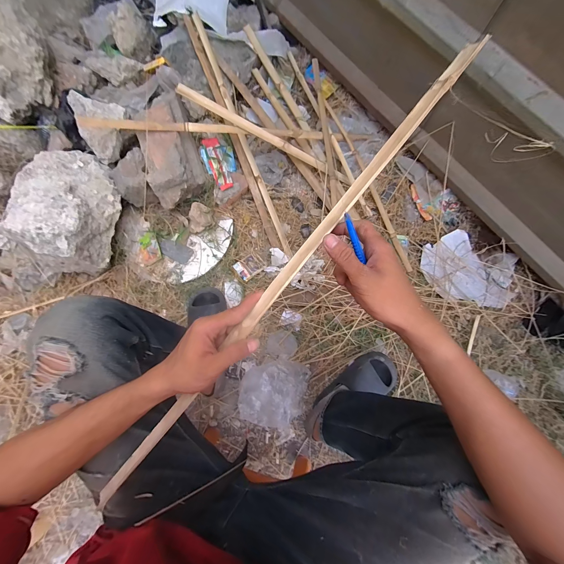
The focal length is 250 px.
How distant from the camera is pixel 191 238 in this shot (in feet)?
2.810

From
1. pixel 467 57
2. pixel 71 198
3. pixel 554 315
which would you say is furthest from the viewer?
pixel 554 315

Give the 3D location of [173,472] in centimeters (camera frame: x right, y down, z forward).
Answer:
(-17.4, 30.6, 40.7)

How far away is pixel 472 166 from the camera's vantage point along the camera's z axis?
0.763 metres

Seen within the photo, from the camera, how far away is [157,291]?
817 mm

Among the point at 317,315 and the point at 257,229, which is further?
the point at 257,229

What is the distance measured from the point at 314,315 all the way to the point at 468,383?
552 millimetres

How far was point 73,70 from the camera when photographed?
2.778ft

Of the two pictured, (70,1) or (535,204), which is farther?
(70,1)

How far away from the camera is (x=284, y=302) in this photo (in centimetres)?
81.6

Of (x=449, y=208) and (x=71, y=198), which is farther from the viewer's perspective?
(x=449, y=208)

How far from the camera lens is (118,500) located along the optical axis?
0.365 metres

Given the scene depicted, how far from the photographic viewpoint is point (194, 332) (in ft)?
0.997

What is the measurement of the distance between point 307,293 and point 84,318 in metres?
0.577

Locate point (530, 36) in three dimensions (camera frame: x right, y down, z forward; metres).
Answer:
(0.492, -0.485, 0.501)

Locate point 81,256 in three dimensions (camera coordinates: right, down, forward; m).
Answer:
(-0.531, -0.066, 0.673)

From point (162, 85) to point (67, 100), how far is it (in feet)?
0.926

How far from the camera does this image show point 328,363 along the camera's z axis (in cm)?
77.7

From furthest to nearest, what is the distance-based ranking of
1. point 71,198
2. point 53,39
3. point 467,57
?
point 53,39 → point 71,198 → point 467,57

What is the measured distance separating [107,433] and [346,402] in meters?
0.504

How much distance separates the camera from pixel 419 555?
0.972 ft

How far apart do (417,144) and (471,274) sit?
1.482ft

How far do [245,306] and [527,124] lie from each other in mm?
781
